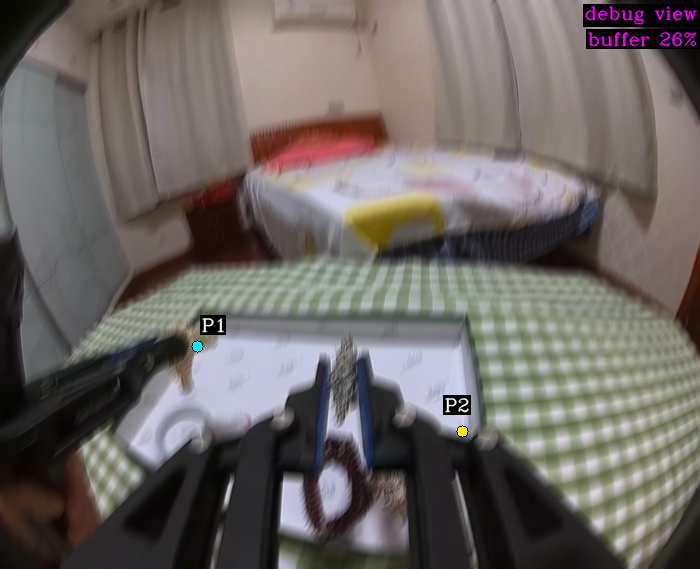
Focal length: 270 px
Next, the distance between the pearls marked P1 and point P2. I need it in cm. 21.3 centimetres.
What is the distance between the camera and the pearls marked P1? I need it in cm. 17.1 centimetres.
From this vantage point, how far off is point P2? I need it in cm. 18.0 centimetres.
